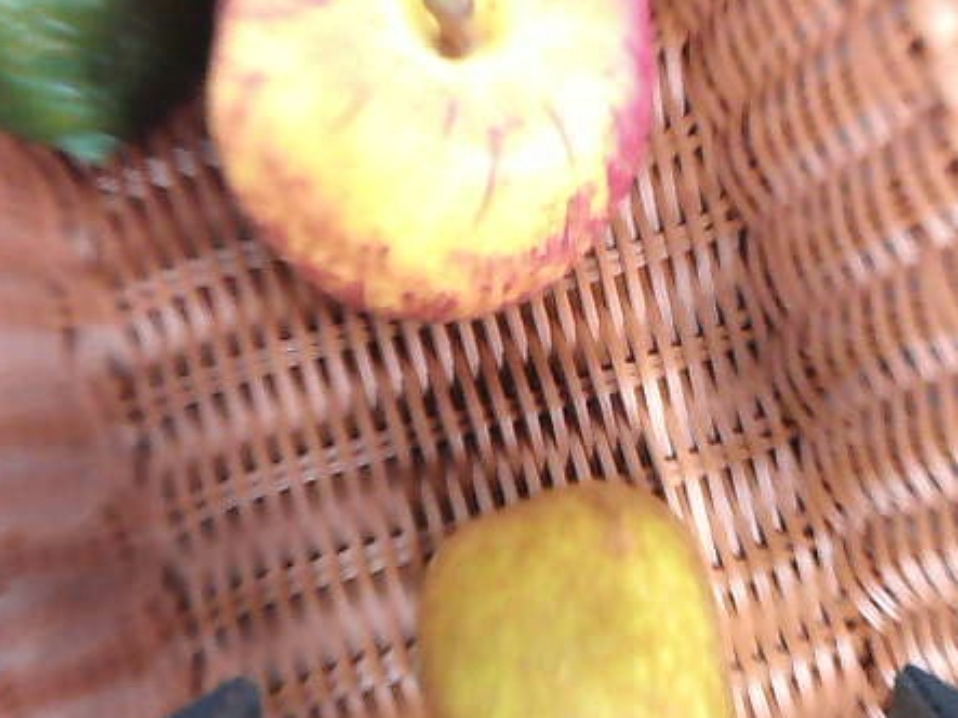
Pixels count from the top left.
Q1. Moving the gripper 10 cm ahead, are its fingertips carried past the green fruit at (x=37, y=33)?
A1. yes

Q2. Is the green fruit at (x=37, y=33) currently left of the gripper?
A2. yes

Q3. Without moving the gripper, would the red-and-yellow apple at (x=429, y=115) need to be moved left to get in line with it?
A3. no

